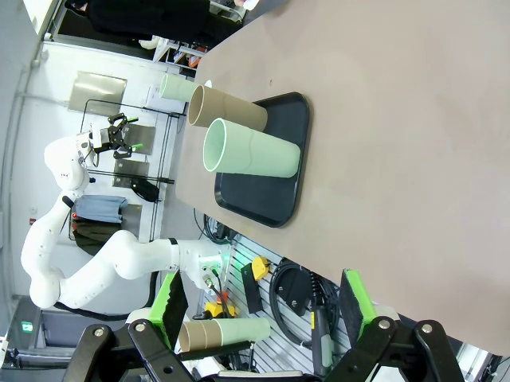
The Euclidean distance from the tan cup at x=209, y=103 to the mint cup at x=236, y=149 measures 6.3 in.
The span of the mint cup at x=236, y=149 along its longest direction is 6.7 in.
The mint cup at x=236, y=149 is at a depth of 16.9 in.
